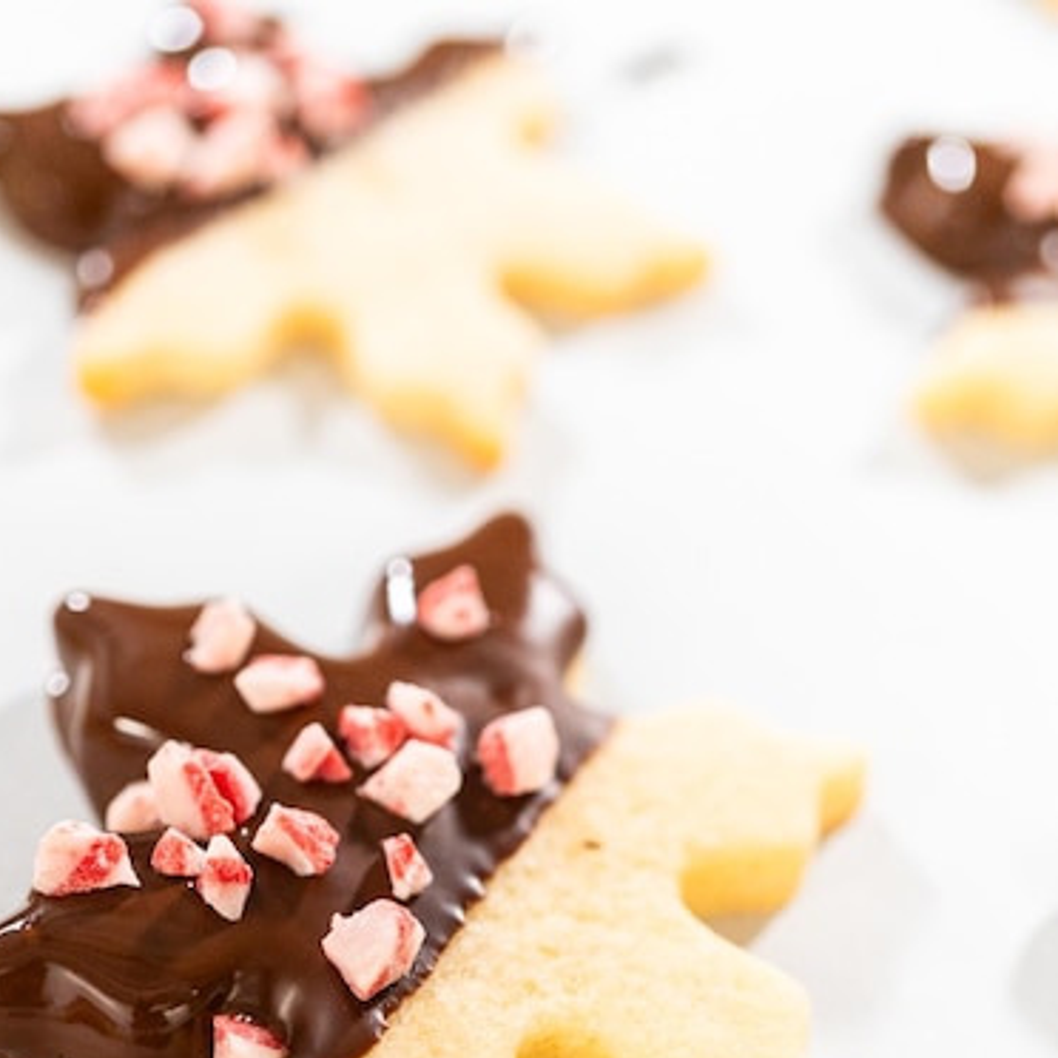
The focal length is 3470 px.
Along the viewing direction, how far away is the star-shaped cookie at (413, 908)?
Approximately 28.5 cm.
distance from camera to point (38, 1048)?
It's about 28.1 cm away.
At what distance from the camera does point (143, 462) appear?
Close to 34.0 cm.
From this vantage point, how far off is point (422, 644)?
About 30.3 cm.
